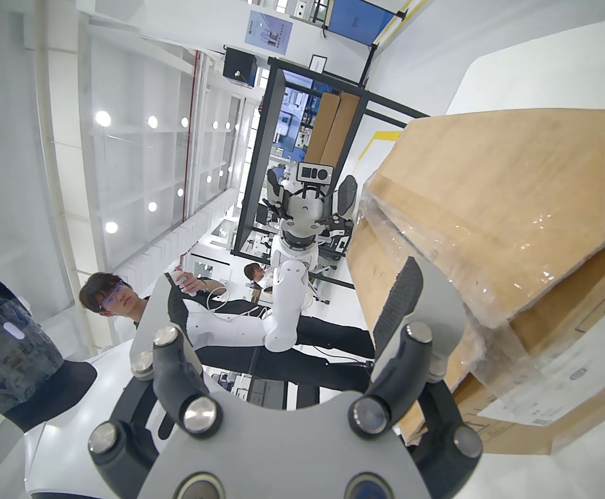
- pixel (417, 483) depth from viewpoint: 2 inches
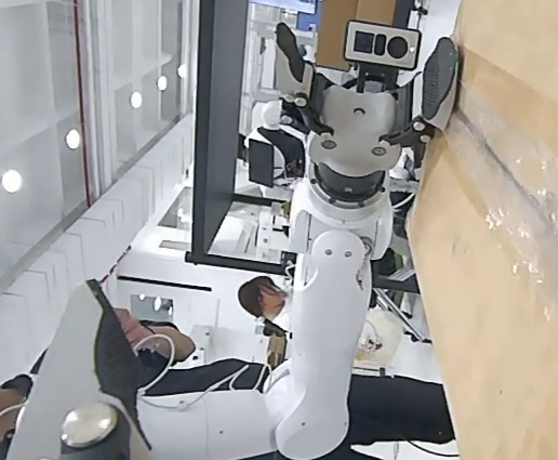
- pixel (307, 96) depth from viewpoint: 15 inches
